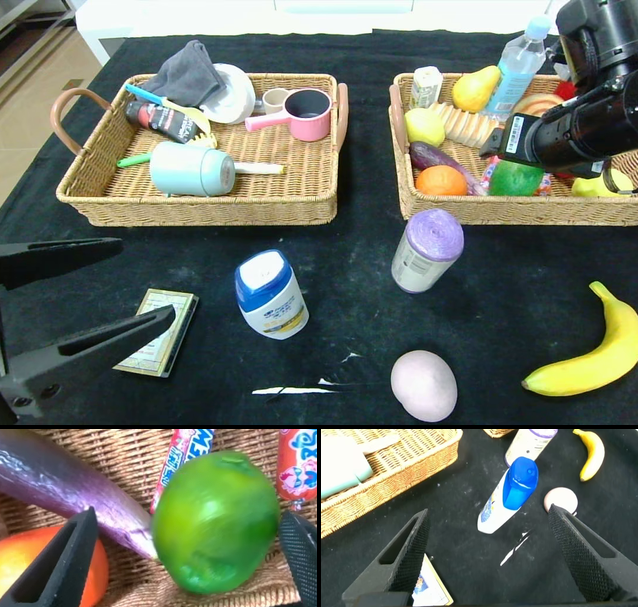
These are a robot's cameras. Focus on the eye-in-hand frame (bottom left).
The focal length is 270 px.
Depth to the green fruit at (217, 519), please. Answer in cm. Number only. 12.7
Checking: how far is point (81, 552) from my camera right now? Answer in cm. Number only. 10.9
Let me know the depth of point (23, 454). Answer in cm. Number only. 16.9
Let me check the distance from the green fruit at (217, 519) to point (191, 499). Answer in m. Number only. 0.016
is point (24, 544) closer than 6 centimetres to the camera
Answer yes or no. no
